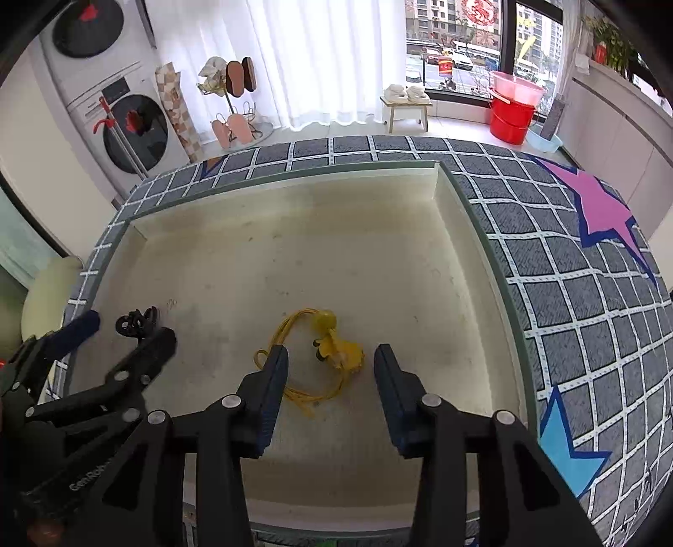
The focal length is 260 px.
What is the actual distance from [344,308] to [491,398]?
0.10 metres

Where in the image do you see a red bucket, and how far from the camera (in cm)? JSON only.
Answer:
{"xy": [511, 116], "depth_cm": 101.7}

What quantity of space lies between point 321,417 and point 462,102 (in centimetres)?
194.7

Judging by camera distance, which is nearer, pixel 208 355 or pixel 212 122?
pixel 208 355

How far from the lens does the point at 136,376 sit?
0.09m

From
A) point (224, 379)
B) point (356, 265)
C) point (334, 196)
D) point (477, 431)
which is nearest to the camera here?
point (477, 431)

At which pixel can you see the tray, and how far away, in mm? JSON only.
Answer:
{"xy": [295, 253], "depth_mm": 175}

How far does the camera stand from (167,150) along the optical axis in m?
1.22

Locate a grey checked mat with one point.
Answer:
[568, 274]

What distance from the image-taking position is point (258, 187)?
0.598 feet

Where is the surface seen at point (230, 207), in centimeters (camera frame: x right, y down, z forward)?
(-8.0, -6.5, 19.2)

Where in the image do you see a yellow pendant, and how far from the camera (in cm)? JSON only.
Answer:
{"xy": [324, 345], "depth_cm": 12.8}

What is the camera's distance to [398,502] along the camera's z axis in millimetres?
90

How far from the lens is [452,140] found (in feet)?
0.77

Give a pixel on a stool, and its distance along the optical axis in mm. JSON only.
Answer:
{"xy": [395, 105], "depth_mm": 1164}

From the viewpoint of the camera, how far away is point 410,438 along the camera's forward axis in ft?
0.21

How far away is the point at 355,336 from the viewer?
0.14 m

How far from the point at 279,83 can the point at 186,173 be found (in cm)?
146.6

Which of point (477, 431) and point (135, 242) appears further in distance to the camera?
point (135, 242)

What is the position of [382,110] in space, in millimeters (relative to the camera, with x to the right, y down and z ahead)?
(329, -1094, 1311)

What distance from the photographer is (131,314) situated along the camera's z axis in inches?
5.45

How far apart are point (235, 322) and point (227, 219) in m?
0.09
